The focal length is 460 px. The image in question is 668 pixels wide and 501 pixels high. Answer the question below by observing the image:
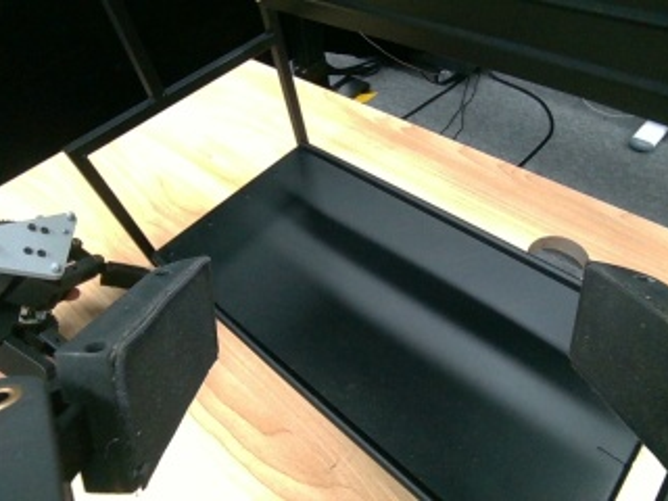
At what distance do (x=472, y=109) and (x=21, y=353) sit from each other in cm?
165.2

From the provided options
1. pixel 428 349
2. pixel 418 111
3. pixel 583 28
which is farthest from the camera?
pixel 418 111

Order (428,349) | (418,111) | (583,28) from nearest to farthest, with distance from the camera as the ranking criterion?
(583,28) → (428,349) → (418,111)

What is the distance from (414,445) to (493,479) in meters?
0.05

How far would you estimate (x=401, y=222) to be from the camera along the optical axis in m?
0.38

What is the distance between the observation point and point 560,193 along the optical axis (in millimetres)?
399

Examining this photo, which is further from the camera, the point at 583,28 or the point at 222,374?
the point at 222,374

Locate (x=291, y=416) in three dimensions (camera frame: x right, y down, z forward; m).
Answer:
(-0.028, 0.110, 0.303)

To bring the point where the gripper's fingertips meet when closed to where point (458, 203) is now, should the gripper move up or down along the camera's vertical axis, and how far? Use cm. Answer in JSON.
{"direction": "up", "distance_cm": 4.9}

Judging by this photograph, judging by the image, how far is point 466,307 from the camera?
1.065 feet

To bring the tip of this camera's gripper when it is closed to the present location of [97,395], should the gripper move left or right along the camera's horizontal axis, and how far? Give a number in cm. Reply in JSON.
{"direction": "left", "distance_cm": 4.7}

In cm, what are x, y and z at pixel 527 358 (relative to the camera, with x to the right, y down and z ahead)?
(12.8, 7.1, 29.5)

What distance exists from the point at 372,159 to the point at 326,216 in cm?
9.6

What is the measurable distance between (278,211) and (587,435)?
289 mm

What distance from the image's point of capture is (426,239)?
36.8cm

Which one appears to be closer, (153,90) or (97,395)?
(97,395)

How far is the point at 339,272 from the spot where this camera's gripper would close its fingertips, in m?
0.25

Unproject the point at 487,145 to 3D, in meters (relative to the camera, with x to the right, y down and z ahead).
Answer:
(0.523, -0.359, 1.521)

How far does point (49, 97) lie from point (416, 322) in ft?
3.82

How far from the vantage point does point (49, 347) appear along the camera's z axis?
0.29 metres

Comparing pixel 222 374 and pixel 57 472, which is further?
pixel 222 374

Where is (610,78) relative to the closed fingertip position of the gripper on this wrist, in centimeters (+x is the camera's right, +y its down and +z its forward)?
(11.7, -8.8, 9.6)

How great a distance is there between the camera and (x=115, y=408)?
66 millimetres

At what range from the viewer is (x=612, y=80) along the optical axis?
20.8 cm

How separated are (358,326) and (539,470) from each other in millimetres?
144

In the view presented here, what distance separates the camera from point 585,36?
205mm

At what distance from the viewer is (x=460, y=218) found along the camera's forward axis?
0.40 meters
